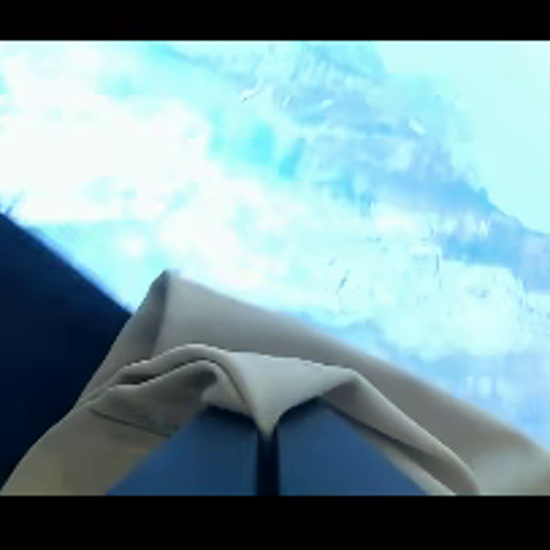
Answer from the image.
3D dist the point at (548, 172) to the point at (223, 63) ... 0.19 metres
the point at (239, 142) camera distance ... 0.32 metres
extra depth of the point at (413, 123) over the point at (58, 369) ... 0.08 metres
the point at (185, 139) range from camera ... 0.31 metres
